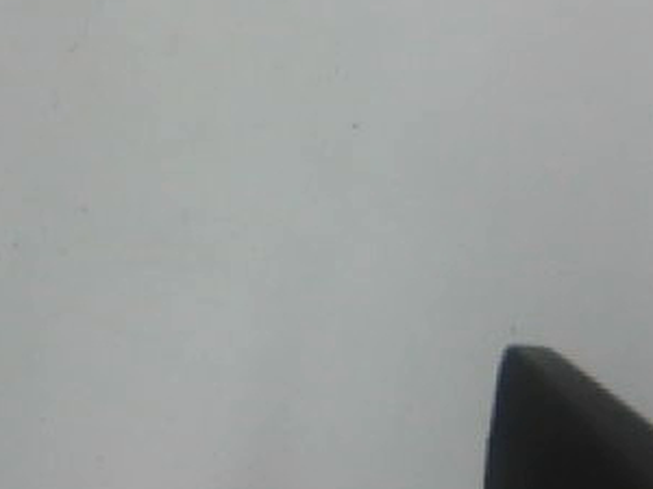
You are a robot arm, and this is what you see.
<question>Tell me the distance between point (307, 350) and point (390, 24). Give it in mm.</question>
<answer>Close to 121 millimeters.</answer>
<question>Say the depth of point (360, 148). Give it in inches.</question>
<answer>Point (360, 148) sits about 14.4 inches away.</answer>
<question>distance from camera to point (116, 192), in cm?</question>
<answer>34.5 centimeters.</answer>
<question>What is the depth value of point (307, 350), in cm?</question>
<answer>Close to 34.2 centimeters.</answer>
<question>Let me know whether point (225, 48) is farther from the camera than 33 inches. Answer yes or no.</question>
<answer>no</answer>
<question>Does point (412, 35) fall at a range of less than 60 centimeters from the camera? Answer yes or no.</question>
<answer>yes</answer>
